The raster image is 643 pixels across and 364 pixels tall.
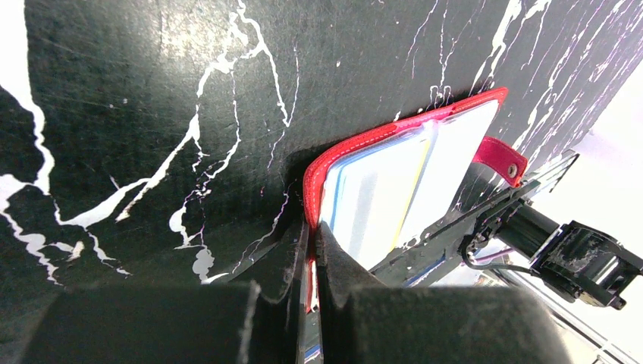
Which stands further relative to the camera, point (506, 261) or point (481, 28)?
point (506, 261)

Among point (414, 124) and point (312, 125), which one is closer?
point (312, 125)

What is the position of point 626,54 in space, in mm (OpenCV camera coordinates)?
(384, -162, 401)

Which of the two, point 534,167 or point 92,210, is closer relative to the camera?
point 92,210

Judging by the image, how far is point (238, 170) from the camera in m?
0.109

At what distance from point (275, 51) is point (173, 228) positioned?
63mm

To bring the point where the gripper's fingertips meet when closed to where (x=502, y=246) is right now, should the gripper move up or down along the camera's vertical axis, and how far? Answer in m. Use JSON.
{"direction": "down", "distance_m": 0.075}

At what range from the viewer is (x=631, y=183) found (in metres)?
0.567

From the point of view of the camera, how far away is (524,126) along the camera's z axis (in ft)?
0.970

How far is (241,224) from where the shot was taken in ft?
0.411

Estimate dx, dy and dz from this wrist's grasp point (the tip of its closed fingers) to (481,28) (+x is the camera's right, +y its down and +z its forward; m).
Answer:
(0.082, -0.092, 0.005)

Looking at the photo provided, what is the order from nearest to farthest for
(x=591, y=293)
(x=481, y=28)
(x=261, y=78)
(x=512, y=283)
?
(x=261, y=78) < (x=481, y=28) < (x=591, y=293) < (x=512, y=283)

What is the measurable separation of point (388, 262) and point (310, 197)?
17.3 cm

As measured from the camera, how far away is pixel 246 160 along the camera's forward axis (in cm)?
10.8

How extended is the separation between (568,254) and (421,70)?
0.386m

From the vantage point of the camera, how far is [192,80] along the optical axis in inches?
3.23

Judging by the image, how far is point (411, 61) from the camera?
13.5 cm

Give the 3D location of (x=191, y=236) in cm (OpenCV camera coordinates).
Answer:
(-4.3, 1.8, 11.2)

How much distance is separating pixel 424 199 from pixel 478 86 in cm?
7.2

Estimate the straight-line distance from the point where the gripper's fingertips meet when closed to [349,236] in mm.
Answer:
25

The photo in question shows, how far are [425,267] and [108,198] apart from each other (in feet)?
1.111

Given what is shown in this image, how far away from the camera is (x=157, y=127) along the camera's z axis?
0.273ft

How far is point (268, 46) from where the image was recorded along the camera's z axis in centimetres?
9.0

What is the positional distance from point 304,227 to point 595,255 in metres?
0.420

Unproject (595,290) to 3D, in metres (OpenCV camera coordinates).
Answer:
(0.318, 0.119, 0.367)

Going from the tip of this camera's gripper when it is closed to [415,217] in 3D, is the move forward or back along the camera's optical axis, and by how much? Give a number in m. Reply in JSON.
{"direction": "forward", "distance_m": 0.061}

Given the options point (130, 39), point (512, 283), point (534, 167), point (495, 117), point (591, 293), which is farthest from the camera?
point (512, 283)
